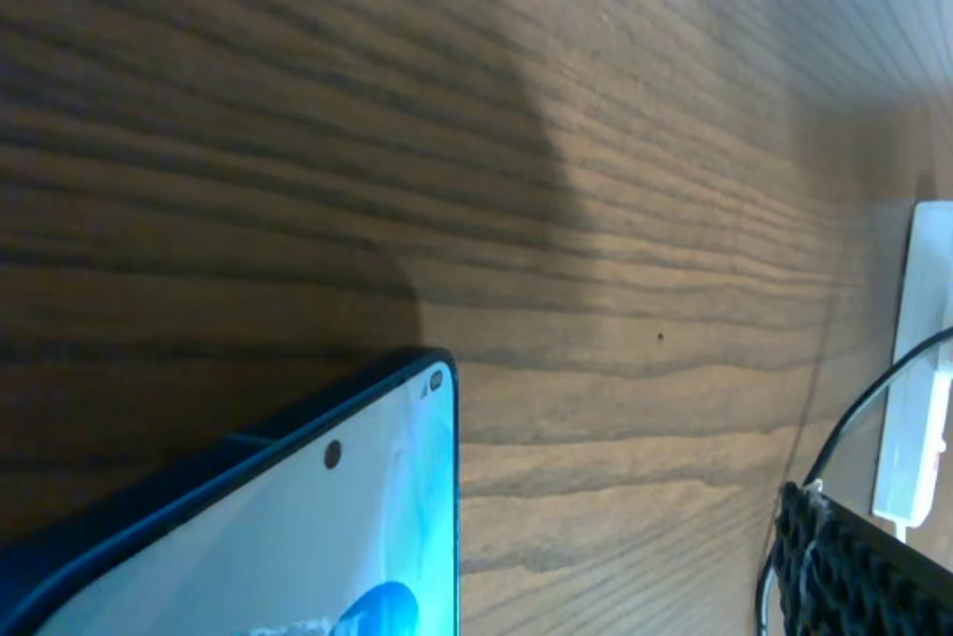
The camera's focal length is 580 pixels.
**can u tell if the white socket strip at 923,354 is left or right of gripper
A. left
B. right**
B. right

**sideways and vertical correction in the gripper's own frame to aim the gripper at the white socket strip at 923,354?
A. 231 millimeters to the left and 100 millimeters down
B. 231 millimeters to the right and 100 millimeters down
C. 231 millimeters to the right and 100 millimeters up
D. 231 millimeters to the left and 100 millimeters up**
B. 231 millimeters to the right and 100 millimeters down

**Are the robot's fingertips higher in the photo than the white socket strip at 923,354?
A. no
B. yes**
A. no

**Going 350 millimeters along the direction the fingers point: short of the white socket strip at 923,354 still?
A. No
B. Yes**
A. No

